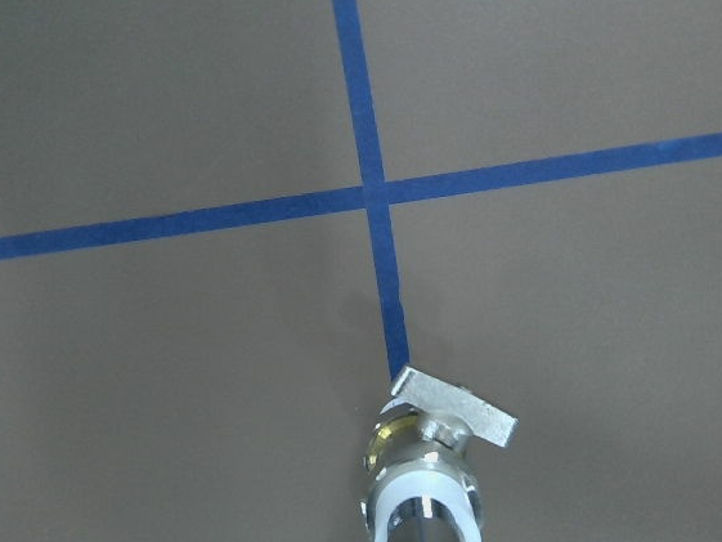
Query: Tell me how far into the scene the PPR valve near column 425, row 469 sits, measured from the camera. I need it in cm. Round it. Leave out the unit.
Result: 19
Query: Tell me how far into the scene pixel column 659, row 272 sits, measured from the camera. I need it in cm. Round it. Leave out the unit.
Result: 26
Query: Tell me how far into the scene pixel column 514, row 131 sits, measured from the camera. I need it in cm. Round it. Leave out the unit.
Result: 25
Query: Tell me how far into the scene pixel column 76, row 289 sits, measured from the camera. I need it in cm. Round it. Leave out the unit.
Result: 27
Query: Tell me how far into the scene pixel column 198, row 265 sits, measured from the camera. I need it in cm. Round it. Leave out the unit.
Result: 27
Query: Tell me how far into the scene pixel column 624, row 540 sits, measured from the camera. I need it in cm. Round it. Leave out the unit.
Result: 27
